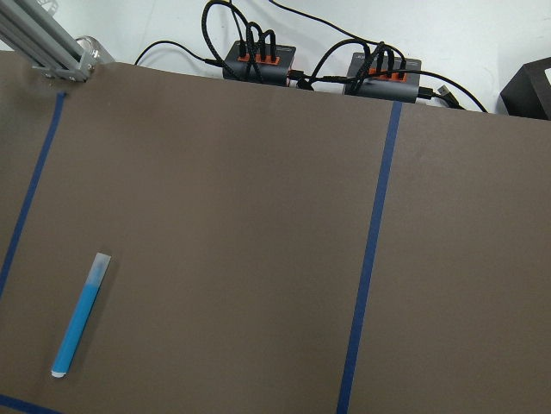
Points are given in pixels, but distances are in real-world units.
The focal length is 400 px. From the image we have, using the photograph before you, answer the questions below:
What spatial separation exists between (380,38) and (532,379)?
0.465 metres

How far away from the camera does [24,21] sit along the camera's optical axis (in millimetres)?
390

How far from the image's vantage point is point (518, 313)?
0.378 m

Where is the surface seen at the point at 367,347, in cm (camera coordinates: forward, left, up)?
(38.9, -9.0, -13.9)

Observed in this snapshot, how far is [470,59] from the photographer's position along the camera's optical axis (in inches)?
21.76

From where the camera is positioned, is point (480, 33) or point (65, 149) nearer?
point (65, 149)

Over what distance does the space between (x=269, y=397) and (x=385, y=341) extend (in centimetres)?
12.5

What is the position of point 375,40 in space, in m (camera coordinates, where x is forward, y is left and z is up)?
(0.578, -0.146, 0.241)

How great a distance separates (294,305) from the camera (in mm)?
406

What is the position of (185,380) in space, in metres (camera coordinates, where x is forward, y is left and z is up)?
(0.403, 0.092, -0.178)

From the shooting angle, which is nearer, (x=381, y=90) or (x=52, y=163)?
(x=52, y=163)

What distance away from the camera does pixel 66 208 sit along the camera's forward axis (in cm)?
46.4

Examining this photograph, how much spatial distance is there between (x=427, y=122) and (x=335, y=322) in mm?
235

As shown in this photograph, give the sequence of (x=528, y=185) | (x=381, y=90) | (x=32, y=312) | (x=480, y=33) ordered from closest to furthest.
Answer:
1. (x=528, y=185)
2. (x=32, y=312)
3. (x=381, y=90)
4. (x=480, y=33)

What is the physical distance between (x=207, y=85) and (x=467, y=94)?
345mm

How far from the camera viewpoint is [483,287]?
388mm

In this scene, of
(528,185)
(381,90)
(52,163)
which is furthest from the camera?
(381,90)

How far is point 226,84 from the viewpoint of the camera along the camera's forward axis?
47.4 centimetres

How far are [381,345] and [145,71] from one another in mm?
415

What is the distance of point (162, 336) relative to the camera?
0.416 meters

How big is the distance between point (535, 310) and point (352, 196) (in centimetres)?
20.5

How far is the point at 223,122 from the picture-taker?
0.463 m

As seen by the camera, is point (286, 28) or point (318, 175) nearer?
point (318, 175)
